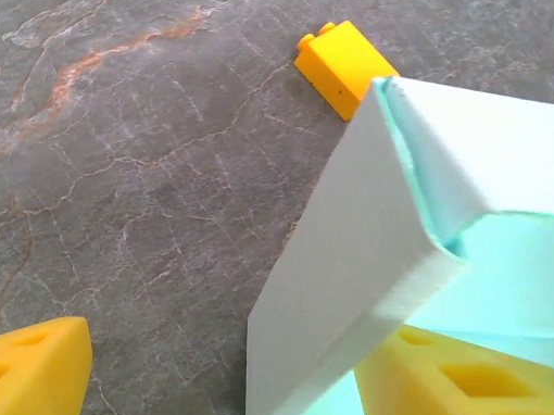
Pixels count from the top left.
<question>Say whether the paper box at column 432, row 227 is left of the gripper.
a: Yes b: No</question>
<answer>b</answer>
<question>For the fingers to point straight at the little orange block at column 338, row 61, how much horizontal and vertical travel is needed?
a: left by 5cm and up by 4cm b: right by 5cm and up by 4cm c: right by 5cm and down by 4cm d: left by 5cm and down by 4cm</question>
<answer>b</answer>
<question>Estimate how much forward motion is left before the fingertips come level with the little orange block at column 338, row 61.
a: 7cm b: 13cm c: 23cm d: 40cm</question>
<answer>b</answer>
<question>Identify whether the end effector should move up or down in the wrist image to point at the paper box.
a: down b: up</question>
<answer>b</answer>
